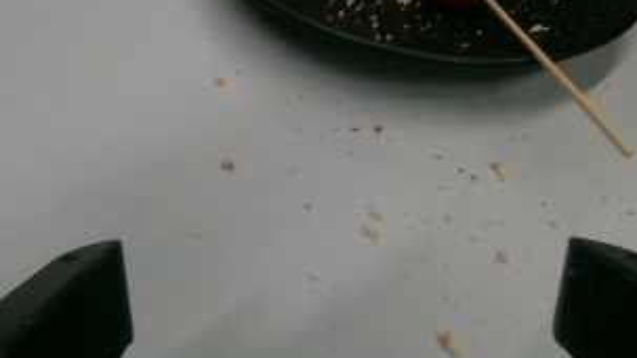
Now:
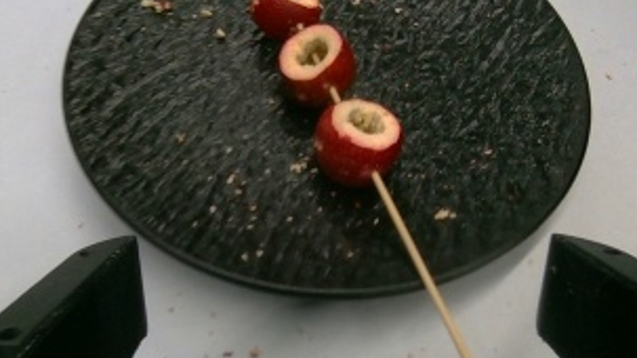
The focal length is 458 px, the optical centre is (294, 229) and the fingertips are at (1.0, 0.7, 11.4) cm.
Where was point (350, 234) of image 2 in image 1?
[459, 38]
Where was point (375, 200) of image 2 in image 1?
[481, 17]
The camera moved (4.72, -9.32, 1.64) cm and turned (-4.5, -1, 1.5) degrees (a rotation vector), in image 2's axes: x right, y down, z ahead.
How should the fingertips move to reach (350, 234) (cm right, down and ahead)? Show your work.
Match in image 1: (459, 38)
Lens distortion: small
Corrected for the turn = (459, 38) rotated by (4.5, 1, -1.5) degrees = (469, -12)
Shift in y = -12 - 234 = -246 px
Pixels from centre = -12 - 229 = -241 px
Depth = (focal length × move down - pixels from centre × move ahead) / shift = (458 × (-9.32) - (-241) × 1.64) / (-246) = (-4268.56 - (-395.24)) / (-246) = -3873.32 / (-246) = 15.7 cm
Right of the camera = (x - centre x) × depth / focal length = (350 - 294) × 15.7 / 458 = 1.9 cm
Down from the camera = (y - centre y) × depth / focal length = (234 - 229) × 15.7 / 458 = 0.2 cm
Offset = (right, down, depth) - fingertips = (1.9, 0.2, 15.7) - (1.0, 0.7, 11.4) = (0.9, -0.5, 4.3) cm
Would the fingertips close on that exact spot? no
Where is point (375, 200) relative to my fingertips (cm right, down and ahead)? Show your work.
Match in image 1: (481, 17)
Lens distortion: small
Corrected for the turn = (481, 17) rotated by (4.5, 1, -1.5) degrees = (492, -35)
Shift in y = -35 - 200 = -235 px
Pixels from centre = -35 - 229 = -264 px
Depth = (focal length × move down - pixels from centre × move ahead) / shift = (458 × (-9.32) - (-264) × 1.64) / (-235) = (-4268.56 - (-432.96)) / (-235) = -3835.6 / (-235) = 16.3 cm
Right of the camera = (x - centre x) × depth / focal length = (375 - 294) × 16.3 / 458 = 2.9 cm
Down from the camera = (y - centre y) × depth / focal length = (200 - 229) × 16.3 / 458 = -1.0 cm
Offset = (right, down, depth) - fingertips = (2.9, -1.0, 16.3) - (1.0, 0.7, 11.4) = (1.9, -1.7, 4.9) cm
Would the fingertips close on that exact spot? no
